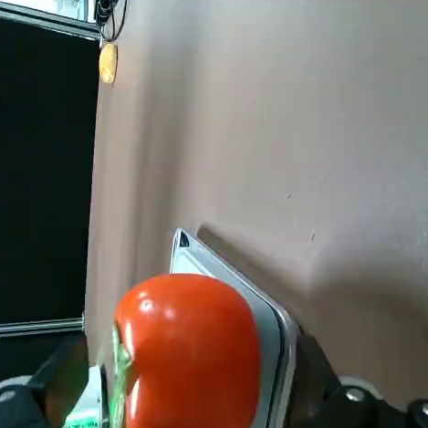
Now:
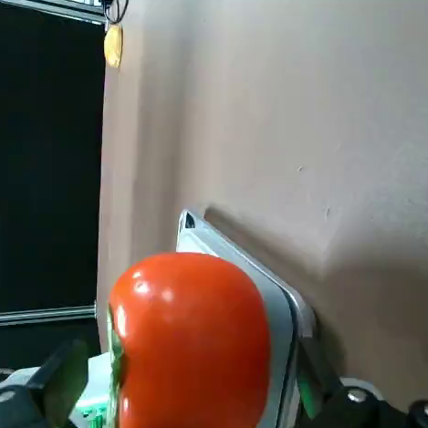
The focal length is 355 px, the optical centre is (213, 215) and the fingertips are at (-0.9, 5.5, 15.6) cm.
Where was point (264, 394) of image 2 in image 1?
[255, 400]
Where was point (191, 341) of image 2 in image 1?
[191, 354]
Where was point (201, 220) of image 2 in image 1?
[194, 239]
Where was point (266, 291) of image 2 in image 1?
[258, 309]
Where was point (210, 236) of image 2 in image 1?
[203, 255]
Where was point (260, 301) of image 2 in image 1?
[252, 319]
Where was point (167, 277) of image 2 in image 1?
[170, 297]
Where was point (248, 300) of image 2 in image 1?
[242, 318]
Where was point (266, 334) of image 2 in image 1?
[257, 348]
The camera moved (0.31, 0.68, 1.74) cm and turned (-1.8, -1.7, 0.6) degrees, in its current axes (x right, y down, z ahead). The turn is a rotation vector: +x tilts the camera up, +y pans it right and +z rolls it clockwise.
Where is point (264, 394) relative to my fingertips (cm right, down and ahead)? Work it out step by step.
Same point in image 1: (255, 400)
Lens distortion: small
Without the rotation = (255, 400) rotated by (1.8, 1.7, -0.6) degrees = (267, 386)
Disparity in y = 386 - 394 = -8 px, too small to triangulate
Depth by eye: about 13.7 cm
Right of the camera = (x - centre x) * depth / focal length = (264 - 213) * 13.7 / 355 = 2.0 cm
Down from the camera = (y - centre y) * depth / focal length = (394 - 215) * 13.7 / 355 = 6.9 cm
From the fingertips = (right, down, depth) - fingertips = (2.0, 6.9, 13.7) - (-0.9, 5.5, 15.6) = (2.9, 1.4, -1.9) cm
Between the fingers? maybe
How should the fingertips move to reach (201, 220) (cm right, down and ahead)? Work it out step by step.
Same point in image 1: (194, 239)
Lens distortion: small
Without the rotation = (194, 239) rotated by (1.8, 1.7, -0.6) degrees = (205, 228)
Disparity in y = 228 - 220 = 8 px, too small to triangulate
Depth by eye: about 29.5 cm
Right of the camera = (x - centre x) * depth / focal length = (201 - 213) * 29.5 / 355 = -1.0 cm
Down from the camera = (y - centre y) * depth / focal length = (220 - 215) * 29.5 / 355 = 0.4 cm
From the fingertips = (right, down, depth) - fingertips = (-1.0, 0.4, 29.5) - (-0.9, 5.5, 15.6) = (-0.1, -5.1, 13.9) cm
Between the fingers? no
